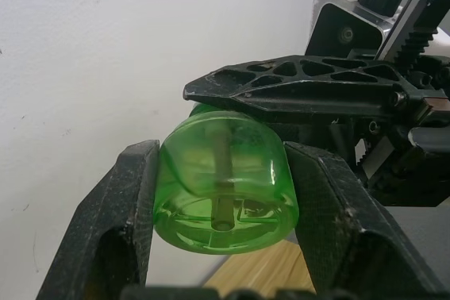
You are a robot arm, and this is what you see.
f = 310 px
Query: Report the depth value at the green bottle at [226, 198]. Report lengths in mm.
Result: 87 millimeters
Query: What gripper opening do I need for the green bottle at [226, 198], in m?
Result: 0.039 meters
